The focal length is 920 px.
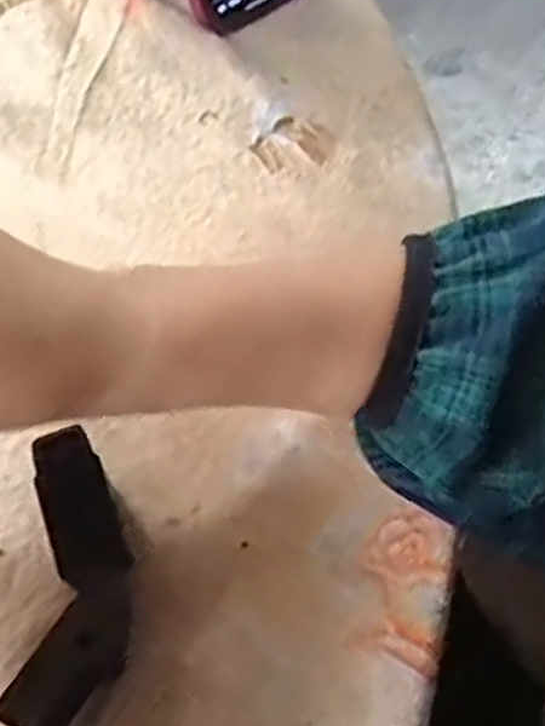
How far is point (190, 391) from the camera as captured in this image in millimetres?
271

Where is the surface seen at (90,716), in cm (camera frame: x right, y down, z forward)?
(-5.3, 10.4, 28.9)

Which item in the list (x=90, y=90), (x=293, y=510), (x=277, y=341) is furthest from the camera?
(x=90, y=90)

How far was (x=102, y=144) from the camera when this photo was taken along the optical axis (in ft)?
1.415

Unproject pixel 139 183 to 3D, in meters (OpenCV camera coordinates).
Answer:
(-0.059, -0.081, 0.414)

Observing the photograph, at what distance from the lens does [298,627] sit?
0.299m

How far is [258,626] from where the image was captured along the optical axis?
0.301 meters

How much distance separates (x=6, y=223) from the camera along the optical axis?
1.346 feet

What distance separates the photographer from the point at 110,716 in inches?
11.36

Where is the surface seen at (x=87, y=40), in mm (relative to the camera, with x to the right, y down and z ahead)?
(-96, -167, 473)

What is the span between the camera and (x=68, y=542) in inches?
12.02

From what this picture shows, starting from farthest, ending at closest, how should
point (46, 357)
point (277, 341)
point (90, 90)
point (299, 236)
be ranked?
1. point (90, 90)
2. point (299, 236)
3. point (277, 341)
4. point (46, 357)

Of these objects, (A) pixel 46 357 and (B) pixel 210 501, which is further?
(B) pixel 210 501

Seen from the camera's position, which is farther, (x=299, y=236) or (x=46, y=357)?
(x=299, y=236)

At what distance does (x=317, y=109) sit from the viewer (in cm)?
42.9

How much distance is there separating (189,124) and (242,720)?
0.874ft

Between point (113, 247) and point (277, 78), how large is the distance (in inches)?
4.92

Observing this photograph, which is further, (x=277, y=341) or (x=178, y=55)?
(x=178, y=55)

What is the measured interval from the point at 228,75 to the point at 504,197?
117.4cm

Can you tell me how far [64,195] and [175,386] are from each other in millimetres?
179

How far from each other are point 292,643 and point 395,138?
228mm

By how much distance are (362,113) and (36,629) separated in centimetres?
26.4

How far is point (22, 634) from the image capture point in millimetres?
306
